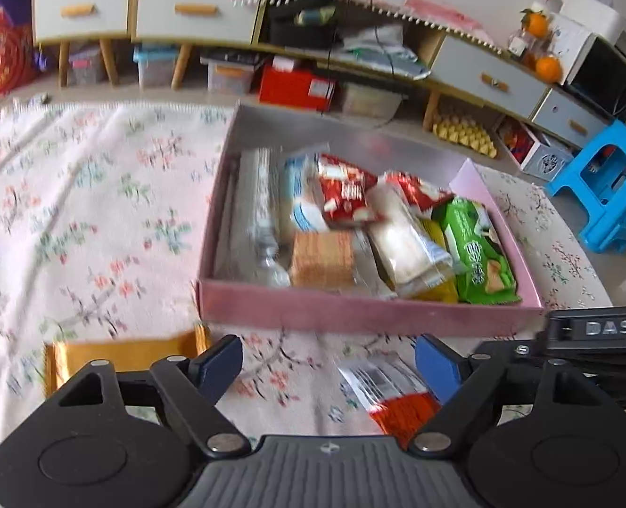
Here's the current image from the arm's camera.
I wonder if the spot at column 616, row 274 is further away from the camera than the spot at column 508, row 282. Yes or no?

yes

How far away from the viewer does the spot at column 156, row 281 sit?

about 21.4 centimetres

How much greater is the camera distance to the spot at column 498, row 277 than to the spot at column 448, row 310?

about 4.1 centimetres

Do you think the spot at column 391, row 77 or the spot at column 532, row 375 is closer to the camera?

the spot at column 532, row 375

